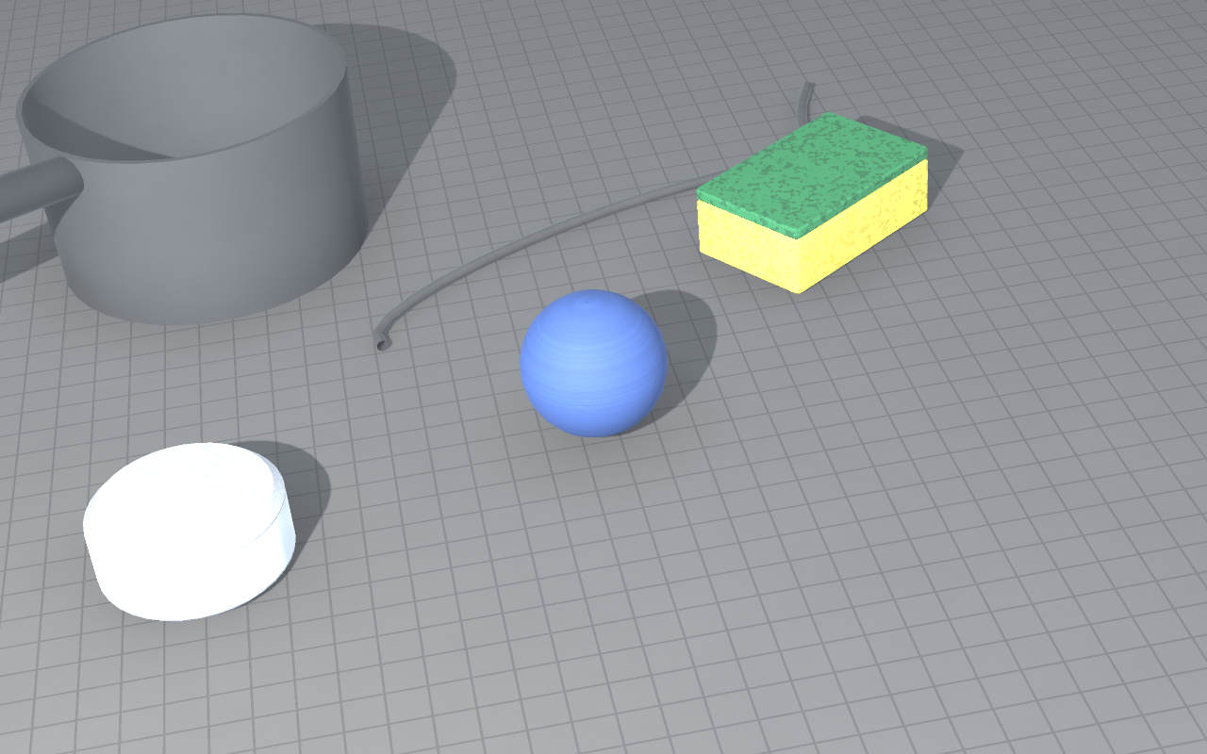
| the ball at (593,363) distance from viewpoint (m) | 0.867 |
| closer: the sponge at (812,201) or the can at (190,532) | can |
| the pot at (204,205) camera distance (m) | 0.979 |
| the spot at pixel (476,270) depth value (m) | 1.037 |
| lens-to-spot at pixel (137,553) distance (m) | 0.813 |
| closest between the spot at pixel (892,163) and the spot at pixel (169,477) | spot at pixel (169,477) |
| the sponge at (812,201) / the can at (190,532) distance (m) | 0.356 |
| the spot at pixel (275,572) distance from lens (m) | 0.838 |
